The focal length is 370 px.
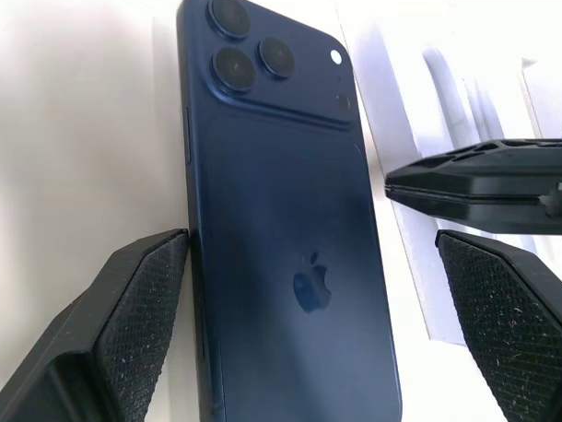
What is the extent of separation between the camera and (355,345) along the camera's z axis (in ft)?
0.387

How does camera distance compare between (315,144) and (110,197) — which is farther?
(315,144)

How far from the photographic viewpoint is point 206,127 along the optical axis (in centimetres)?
9.8

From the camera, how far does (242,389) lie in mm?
90

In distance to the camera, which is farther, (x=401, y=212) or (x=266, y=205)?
(x=401, y=212)

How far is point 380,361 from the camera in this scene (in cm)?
12.5

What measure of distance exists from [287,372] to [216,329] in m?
0.025

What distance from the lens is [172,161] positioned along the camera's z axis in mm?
110

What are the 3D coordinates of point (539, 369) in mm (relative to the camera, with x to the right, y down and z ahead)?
(45, 28, 62)

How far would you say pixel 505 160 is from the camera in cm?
11.8

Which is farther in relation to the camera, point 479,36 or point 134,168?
point 479,36

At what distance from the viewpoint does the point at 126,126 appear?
10.3 centimetres

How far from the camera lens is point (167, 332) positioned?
8.4 centimetres

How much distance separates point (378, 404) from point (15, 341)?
10.4cm

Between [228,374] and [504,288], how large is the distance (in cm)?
6.5

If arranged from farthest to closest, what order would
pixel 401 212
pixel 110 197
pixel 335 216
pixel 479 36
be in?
pixel 479 36, pixel 401 212, pixel 335 216, pixel 110 197

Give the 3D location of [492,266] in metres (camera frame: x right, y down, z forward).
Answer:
(0.045, 0.012, 0.076)

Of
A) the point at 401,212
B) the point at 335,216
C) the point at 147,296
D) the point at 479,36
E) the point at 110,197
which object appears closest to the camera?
the point at 147,296

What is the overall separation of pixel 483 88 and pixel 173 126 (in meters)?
0.239

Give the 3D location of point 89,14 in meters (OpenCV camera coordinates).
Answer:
(-0.056, -0.058, 0.104)

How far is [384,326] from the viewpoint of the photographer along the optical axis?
0.435 ft
